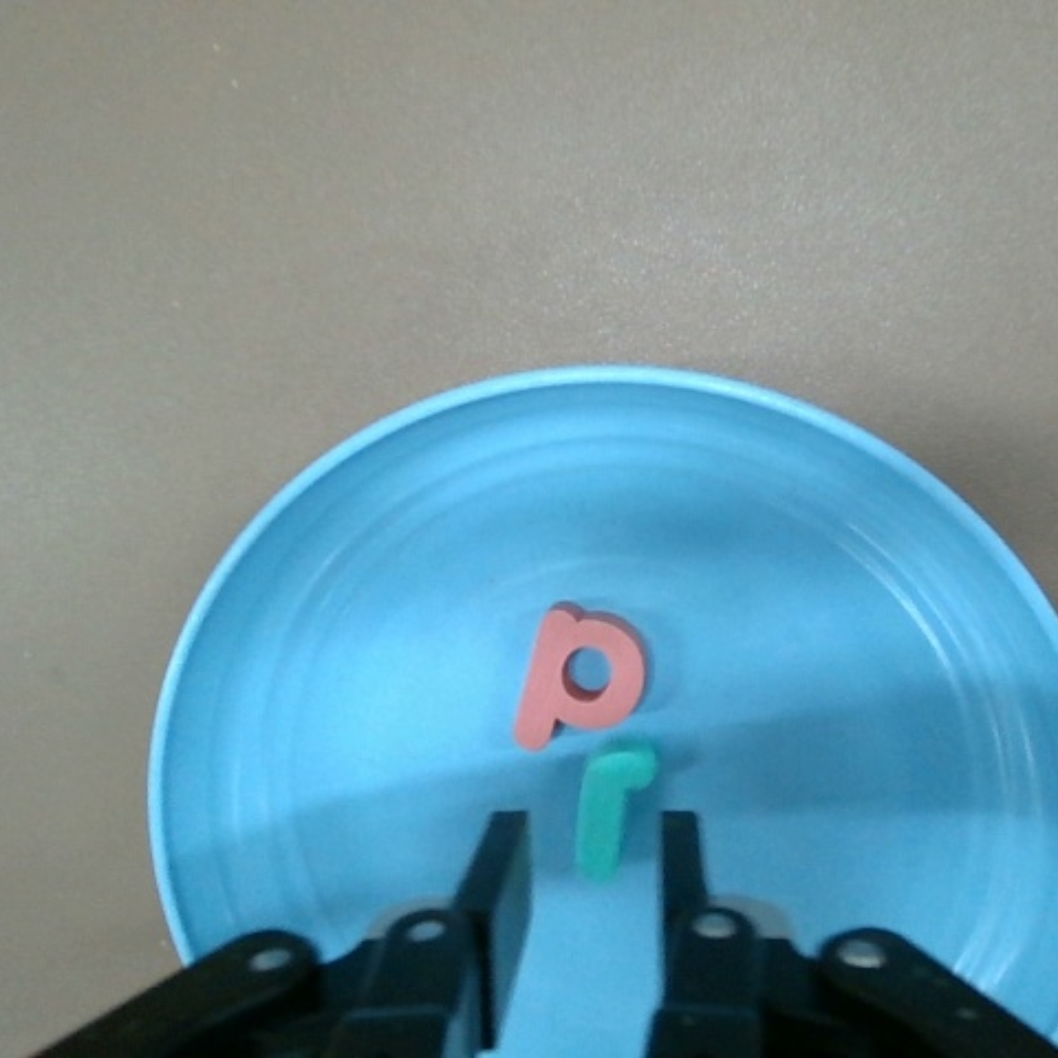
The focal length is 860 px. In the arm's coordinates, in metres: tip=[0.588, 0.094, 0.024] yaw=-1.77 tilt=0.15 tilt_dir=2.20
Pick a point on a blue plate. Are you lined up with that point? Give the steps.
Blue plate: pixel (858, 620)
Going straight down, the gripper lands at: (605, 808)
Offset right in the image: about 0.053 m
Offset up in the image: about 0.041 m
Image right, in the arm's axes = (cos(yaw), sin(yaw)) = (cos(-1.77), sin(-1.77)) = (-0.198, -0.980)
Image up, in the arm's axes = (-sin(yaw), cos(yaw)) = (0.980, -0.198)
Move = offset right * image right + offset up * image up = 0.053 * (-0.198, -0.980) + 0.041 * (0.980, -0.198) = (0.030, -0.060) m
New position = tip + move = (0.588, 0.094) + (0.030, -0.060) = (0.618, 0.034) m
Length of the move = sqrt(0.030^2 + (-0.060)^2) = 0.067 m
Lined up (within 0.02 m)? 0.067 >= 0.02, so no
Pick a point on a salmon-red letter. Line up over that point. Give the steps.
Salmon-red letter: pixel (578, 679)
Going straight down, the gripper lands at: (605, 808)
Offset right in the image: about -0.007 m
Offset up in the image: about 0.027 m
Image right, in the arm's axes = (cos(yaw), sin(yaw)) = (cos(-1.77), sin(-1.77)) = (-0.198, -0.980)
Image up, in the arm's axes = (-sin(yaw), cos(yaw)) = (0.980, -0.198)
Move = offset right * image right + offset up * image up = -0.007 * (-0.198, -0.980) + 0.027 * (0.980, -0.198) = (0.028, 0.002) m
New position = tip + move = (0.588, 0.094) + (0.028, 0.002) = (0.616, 0.096) m
Length of the move = sqrt(0.028^2 + 0.002^2) = 0.028 m
Lined up already (within 0.02 m)? 0.028 >= 0.02, so no
